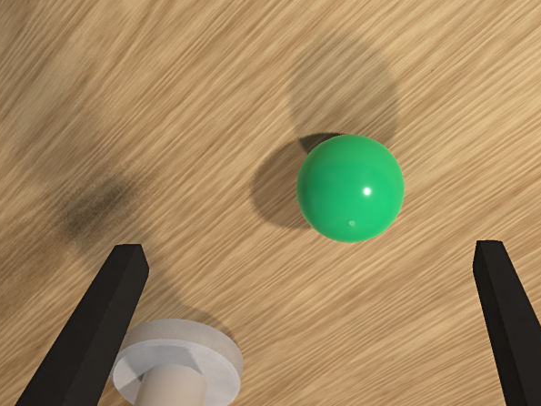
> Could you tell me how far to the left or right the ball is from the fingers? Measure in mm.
right 10
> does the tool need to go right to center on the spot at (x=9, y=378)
no
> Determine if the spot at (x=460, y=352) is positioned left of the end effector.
no
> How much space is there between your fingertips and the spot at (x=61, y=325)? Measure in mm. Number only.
316
